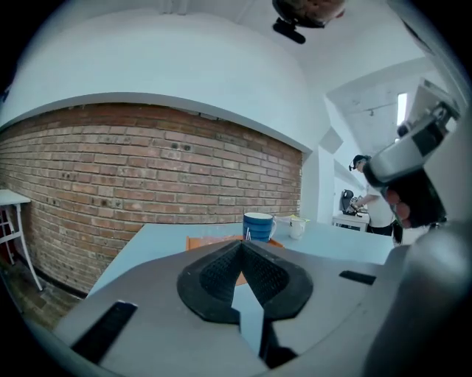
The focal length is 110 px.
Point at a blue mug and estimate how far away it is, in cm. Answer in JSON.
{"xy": [257, 225], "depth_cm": 24.3}
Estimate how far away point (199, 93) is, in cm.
47.0
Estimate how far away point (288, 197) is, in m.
0.947
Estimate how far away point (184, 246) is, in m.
0.353
